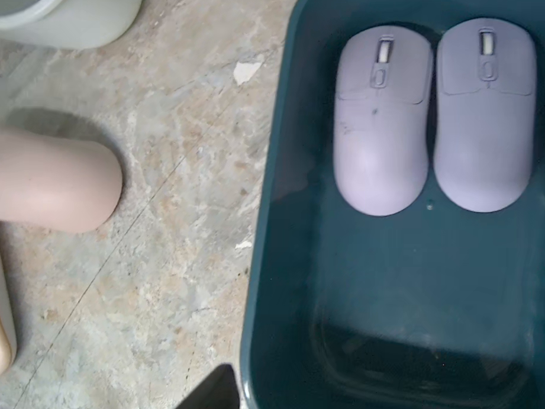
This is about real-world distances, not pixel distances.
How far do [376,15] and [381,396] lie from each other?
0.718 feet

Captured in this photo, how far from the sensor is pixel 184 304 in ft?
0.99

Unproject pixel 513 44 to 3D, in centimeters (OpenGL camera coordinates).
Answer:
(13.8, 8.6, -19.8)

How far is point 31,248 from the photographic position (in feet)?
1.15

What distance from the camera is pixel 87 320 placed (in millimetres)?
328

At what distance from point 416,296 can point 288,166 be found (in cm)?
11.0

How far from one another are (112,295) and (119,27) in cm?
17.5

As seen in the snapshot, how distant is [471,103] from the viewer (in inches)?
8.00

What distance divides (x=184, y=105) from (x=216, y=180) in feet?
0.19

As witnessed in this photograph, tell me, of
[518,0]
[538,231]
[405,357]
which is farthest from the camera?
[405,357]

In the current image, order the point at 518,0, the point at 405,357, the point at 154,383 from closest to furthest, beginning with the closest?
1. the point at 518,0
2. the point at 405,357
3. the point at 154,383

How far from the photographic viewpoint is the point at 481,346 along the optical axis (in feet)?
0.73

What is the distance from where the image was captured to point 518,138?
0.646 ft

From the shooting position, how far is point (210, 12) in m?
0.31

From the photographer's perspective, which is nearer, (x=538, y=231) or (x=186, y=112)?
(x=538, y=231)

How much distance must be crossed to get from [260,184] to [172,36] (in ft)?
0.42

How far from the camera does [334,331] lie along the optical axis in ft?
0.85

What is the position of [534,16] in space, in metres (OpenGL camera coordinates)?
(0.146, 0.100, -0.189)

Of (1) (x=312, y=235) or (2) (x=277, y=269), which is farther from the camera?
(1) (x=312, y=235)

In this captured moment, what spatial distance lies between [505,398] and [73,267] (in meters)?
0.30

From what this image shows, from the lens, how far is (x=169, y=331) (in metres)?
0.30

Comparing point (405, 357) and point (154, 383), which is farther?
point (154, 383)

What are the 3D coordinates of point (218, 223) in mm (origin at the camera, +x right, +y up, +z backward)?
(-32, -11, -297)
